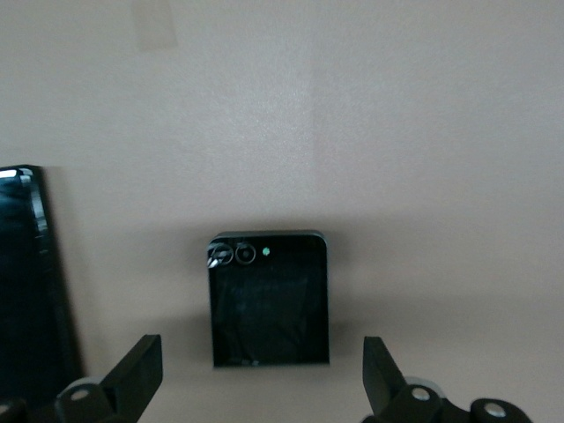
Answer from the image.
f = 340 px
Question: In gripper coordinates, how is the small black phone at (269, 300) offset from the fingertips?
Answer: right: 0.001 m; up: 0.011 m; forward: 0.031 m

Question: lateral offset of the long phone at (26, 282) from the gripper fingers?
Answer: left: 0.145 m

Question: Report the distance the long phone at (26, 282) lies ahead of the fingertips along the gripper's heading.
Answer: 0.041 m

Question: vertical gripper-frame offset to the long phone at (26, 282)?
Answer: up: 0.018 m

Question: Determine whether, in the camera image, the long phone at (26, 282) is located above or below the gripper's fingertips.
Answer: above

